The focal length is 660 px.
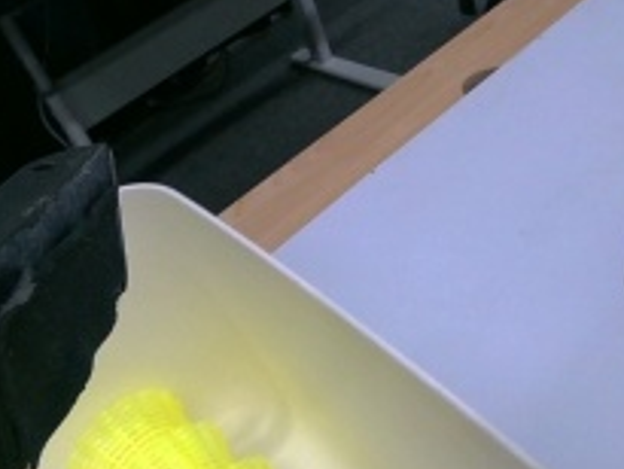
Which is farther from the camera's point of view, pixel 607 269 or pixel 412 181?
pixel 412 181

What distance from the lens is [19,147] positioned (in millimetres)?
1555

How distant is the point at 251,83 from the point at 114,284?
2.033 meters

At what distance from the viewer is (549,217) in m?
0.389

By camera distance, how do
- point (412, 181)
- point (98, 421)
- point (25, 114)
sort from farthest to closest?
point (25, 114), point (412, 181), point (98, 421)

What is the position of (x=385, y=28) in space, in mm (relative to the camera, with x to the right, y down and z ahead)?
(229, -642, 2028)

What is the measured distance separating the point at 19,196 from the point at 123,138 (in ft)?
6.803

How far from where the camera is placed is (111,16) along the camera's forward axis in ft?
5.575

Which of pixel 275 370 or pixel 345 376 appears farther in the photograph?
pixel 275 370

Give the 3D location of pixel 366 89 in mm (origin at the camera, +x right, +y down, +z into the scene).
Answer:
(154, -404, 1823)

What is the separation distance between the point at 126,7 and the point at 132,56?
5.60 inches

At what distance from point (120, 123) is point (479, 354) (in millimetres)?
1893

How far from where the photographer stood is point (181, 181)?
177.4 cm

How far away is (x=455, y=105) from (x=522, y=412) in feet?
0.878

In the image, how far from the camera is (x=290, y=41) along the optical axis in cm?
221.0

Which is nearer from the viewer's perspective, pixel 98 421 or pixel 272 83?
pixel 98 421

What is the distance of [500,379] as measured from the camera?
32.2cm

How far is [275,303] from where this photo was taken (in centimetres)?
23.0

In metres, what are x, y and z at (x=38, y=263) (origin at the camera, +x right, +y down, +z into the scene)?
(-0.033, 0.003, 0.081)

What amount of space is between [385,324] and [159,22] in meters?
1.509

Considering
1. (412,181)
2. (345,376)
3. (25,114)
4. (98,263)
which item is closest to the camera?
(98,263)

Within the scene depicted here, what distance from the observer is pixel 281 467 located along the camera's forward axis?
0.325 metres

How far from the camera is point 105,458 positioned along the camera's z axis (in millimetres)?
294
